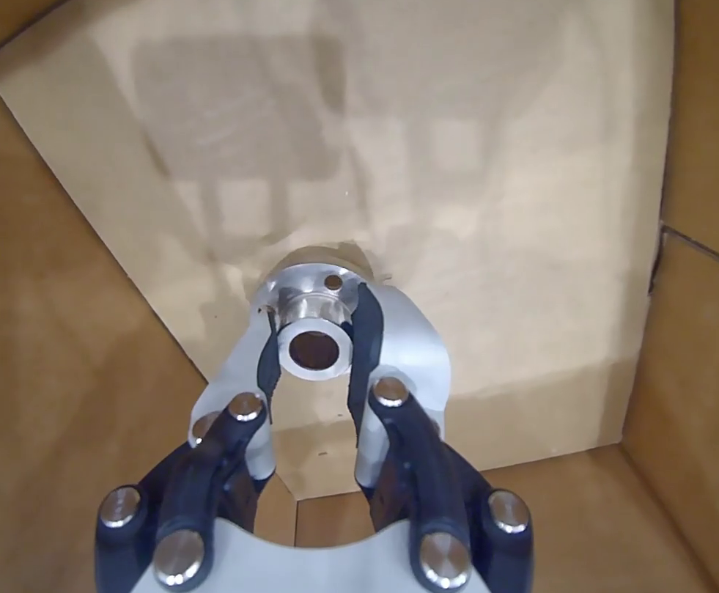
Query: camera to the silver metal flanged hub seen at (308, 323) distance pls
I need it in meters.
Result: About 0.117 meters
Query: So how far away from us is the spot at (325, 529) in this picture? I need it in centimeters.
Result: About 22.2 centimeters
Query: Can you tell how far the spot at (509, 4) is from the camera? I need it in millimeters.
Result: About 105 millimeters
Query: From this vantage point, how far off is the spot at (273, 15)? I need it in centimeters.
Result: About 10.2 centimeters
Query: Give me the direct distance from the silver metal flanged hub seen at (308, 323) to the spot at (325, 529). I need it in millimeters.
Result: About 181 millimeters
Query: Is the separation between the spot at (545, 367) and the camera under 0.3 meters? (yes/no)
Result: Yes
